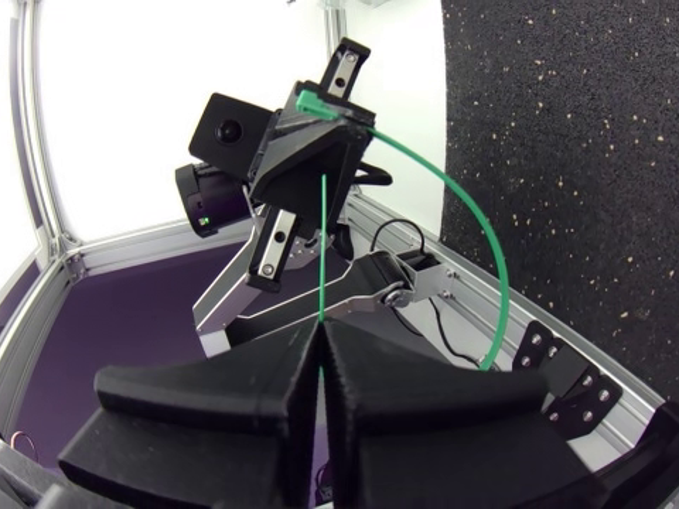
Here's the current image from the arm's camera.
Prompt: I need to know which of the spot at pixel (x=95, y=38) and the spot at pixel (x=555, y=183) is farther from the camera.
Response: The spot at pixel (x=95, y=38)

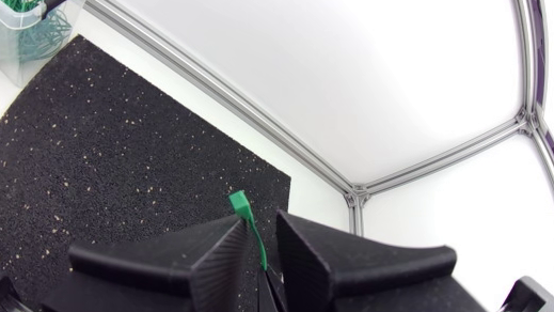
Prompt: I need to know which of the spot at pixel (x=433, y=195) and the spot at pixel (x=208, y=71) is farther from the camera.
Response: The spot at pixel (x=433, y=195)

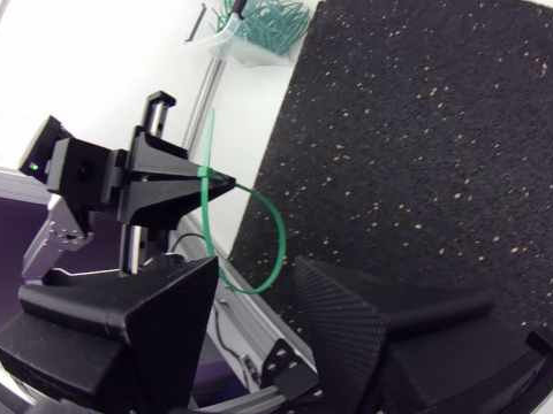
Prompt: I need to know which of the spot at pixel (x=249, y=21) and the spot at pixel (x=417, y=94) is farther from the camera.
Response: The spot at pixel (x=249, y=21)

